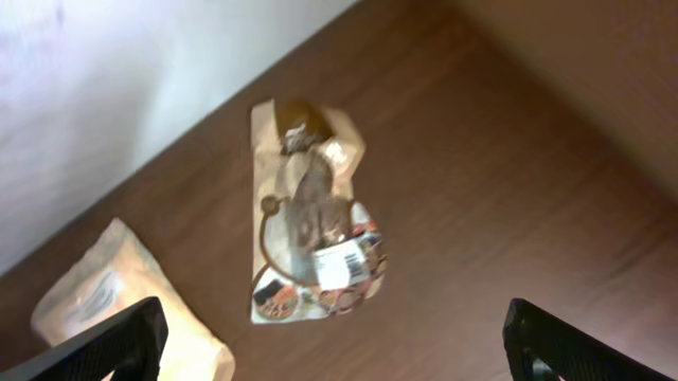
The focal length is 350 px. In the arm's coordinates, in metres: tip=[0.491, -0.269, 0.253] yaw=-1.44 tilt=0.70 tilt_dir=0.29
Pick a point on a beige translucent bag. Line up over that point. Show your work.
Beige translucent bag: pixel (117, 275)
Going straight down, the gripper lands at: (369, 292)
Gap right in the picture ≈ -0.270 m
Gap up in the picture ≈ 0.012 m
Picture right, in the arm's axes = (cos(yaw), sin(yaw)) = (cos(-1.44), sin(-1.44)) = (0.130, -0.991)
Picture up, in the arm's axes = (-sin(yaw), cos(yaw)) = (0.991, 0.130)
Move = gap right * picture right + gap up * picture up = -0.270 * (0.130, -0.991) + 0.012 * (0.991, 0.130) = (-0.023, 0.269) m
New position = tip + move = (0.491, -0.269) + (-0.023, 0.269) = (0.468, 0.000) m
Length of the move = sqrt((-0.023)^2 + 0.269^2) = 0.270 m
Lined up to begin with (within 0.02 m)? 0.270 >= 0.02, so no
